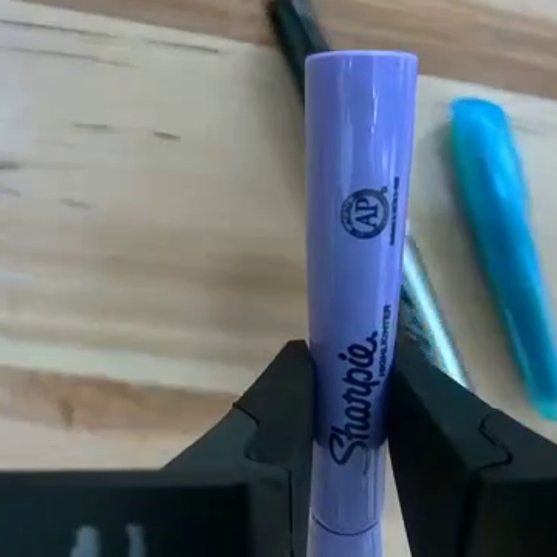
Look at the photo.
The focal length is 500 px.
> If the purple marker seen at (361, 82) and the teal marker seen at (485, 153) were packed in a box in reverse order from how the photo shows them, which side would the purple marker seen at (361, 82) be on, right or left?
right
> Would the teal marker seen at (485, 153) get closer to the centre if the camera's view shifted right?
yes
